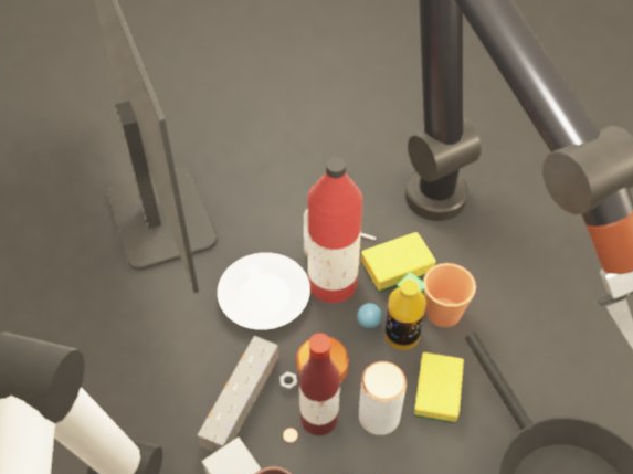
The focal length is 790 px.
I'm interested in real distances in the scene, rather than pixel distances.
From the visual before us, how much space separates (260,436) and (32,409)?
0.590 m

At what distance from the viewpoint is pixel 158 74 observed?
180.1cm

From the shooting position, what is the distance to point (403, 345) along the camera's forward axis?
1.343 metres

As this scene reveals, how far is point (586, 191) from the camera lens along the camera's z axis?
103.3 cm

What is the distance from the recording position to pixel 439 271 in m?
1.367

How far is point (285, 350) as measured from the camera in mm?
1356

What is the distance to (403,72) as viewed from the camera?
1.809 m

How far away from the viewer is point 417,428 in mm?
1269

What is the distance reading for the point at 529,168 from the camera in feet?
5.315

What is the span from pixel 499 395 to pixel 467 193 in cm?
43.7

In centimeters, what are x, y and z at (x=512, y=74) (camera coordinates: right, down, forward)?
(27.8, -23.1, 110.8)

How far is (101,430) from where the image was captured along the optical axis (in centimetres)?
88.1

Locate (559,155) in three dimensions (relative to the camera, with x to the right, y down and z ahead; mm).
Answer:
(327, -110, 1050)

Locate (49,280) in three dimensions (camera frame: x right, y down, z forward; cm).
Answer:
(-48.2, 7.7, 144.8)
